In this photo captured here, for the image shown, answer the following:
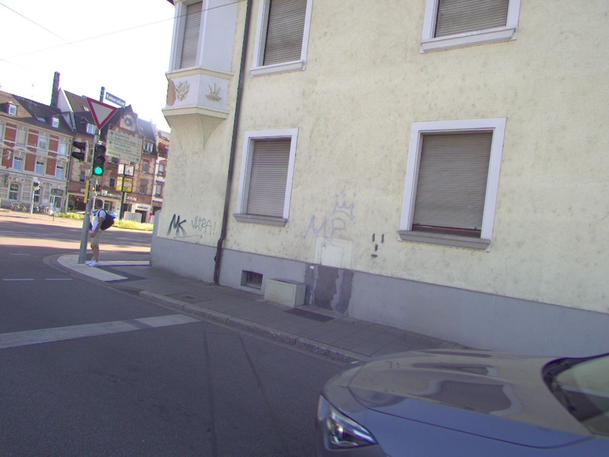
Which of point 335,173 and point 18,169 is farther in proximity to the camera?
point 18,169

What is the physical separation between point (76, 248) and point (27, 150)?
156 feet

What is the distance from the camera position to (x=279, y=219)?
813cm

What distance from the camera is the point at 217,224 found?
365 inches

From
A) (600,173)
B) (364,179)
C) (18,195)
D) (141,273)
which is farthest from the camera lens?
(18,195)

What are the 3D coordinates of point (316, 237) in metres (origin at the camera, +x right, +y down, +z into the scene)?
(0.25, 0.18, 7.76)

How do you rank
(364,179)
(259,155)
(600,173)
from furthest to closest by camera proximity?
(259,155) > (364,179) > (600,173)

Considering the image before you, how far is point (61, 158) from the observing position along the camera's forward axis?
2126 inches

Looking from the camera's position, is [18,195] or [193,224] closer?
[193,224]

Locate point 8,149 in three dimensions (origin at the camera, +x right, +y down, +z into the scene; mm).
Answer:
(-37907, -9735, 48978)

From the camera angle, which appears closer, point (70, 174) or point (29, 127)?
point (29, 127)

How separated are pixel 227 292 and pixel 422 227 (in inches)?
169

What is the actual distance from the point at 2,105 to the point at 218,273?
5738 centimetres

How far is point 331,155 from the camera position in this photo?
768 cm

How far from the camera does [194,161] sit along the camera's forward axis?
988cm

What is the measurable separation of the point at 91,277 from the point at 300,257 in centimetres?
490

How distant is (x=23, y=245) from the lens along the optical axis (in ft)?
41.7

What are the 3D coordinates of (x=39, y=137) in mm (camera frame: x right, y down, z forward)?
(-35948, -11877, 51910)

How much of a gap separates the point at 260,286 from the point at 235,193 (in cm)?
223

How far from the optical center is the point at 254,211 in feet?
29.2

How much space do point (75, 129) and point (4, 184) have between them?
39.3ft

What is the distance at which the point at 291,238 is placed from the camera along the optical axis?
26.5 feet

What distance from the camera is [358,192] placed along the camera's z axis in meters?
7.30
